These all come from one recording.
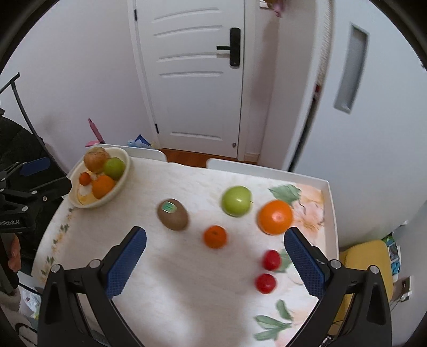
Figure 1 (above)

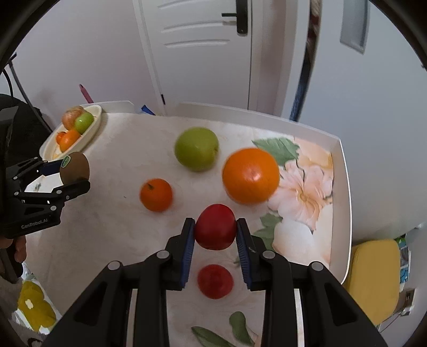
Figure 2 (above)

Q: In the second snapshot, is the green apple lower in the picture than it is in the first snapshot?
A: no
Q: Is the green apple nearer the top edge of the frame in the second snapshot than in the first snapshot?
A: yes
